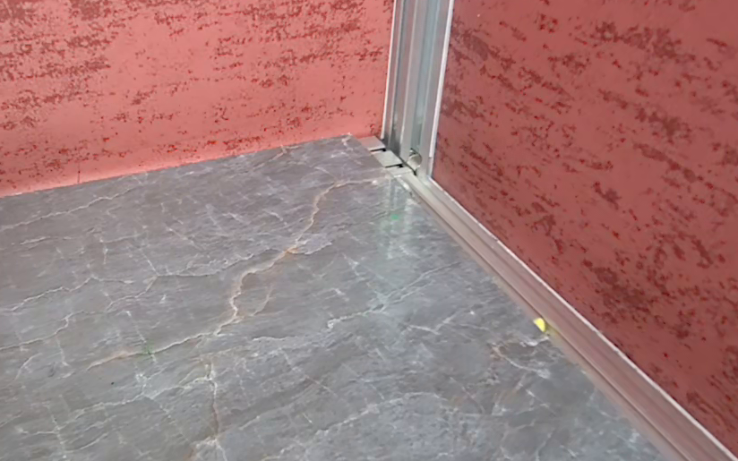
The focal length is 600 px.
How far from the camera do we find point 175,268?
13.43 inches

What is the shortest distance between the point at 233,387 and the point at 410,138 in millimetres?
312

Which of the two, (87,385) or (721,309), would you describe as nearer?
(87,385)

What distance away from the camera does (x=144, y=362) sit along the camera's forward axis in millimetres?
279

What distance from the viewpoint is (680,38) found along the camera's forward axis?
33.3 centimetres

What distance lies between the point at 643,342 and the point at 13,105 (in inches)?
16.85

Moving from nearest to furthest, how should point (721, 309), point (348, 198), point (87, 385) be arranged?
point (87, 385), point (721, 309), point (348, 198)

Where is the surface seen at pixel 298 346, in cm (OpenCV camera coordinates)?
(-3.7, 5.5, 29.8)

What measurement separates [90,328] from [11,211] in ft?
0.473

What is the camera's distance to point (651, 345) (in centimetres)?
37.6

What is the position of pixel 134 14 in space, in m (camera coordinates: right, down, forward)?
(-0.166, -0.142, 0.408)

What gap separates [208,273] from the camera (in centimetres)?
34.0

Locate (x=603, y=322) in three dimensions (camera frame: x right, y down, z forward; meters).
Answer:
(0.136, 0.054, 0.406)

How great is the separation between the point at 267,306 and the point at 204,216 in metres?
0.098

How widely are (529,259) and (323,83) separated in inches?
8.02

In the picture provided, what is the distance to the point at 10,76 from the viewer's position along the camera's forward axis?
384 millimetres

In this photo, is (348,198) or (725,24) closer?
(725,24)

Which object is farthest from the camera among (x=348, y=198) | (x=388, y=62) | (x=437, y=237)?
(x=388, y=62)

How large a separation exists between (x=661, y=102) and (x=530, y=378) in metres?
0.149

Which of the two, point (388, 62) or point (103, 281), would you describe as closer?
point (103, 281)

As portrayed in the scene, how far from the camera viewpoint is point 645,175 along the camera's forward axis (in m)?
0.363

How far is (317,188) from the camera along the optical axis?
0.425 m

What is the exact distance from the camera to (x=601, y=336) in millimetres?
406
